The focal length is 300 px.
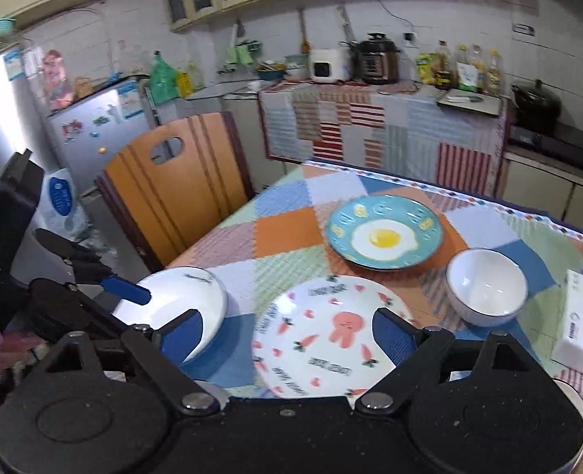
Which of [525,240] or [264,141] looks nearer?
[525,240]

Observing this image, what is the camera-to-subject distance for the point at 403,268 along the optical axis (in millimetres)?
413

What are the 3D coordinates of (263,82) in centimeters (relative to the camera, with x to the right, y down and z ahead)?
(-17.7, -101.1, 180.3)

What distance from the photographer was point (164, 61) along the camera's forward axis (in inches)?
79.84

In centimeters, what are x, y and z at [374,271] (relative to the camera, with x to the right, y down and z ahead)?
(13.0, 5.3, 46.2)

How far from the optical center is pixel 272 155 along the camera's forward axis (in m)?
1.899

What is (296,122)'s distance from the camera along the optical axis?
163.2cm

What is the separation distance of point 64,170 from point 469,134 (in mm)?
1975

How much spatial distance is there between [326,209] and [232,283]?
9.62 inches

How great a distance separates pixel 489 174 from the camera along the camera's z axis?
1.101 meters

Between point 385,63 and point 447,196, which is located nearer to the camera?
point 447,196

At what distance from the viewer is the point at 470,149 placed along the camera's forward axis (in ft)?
3.618

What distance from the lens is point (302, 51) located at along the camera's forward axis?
1.730 m

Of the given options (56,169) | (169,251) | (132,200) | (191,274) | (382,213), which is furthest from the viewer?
(56,169)

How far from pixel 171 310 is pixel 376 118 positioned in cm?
125.1

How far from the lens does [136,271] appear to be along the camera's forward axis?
1499mm

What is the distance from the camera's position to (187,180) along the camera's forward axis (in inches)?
29.79

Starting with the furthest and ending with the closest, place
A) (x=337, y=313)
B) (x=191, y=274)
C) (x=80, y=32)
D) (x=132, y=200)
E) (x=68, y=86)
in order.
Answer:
1. (x=80, y=32)
2. (x=68, y=86)
3. (x=132, y=200)
4. (x=191, y=274)
5. (x=337, y=313)

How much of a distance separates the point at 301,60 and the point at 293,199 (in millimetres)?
1441

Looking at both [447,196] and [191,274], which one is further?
[447,196]

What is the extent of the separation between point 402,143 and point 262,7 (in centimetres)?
142.8

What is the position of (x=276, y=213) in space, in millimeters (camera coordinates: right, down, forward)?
(-30, -48, 633)

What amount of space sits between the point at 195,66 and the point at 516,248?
2.609 metres
